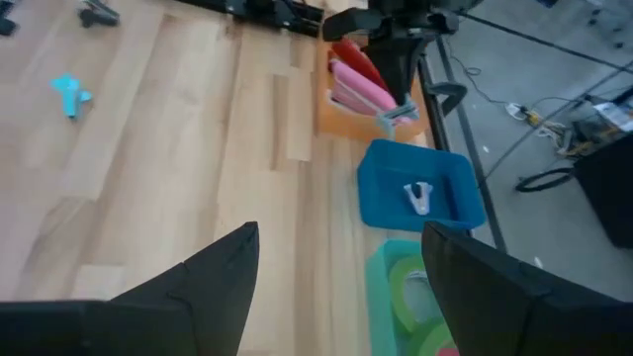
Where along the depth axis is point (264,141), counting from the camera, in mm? 507 millimeters
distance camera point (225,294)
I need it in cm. 7.3 centimeters
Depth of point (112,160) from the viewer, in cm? 41.9 centimeters
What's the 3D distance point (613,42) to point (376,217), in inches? 189.1 inches
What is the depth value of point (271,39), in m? 0.627 meters
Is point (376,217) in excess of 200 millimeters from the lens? yes
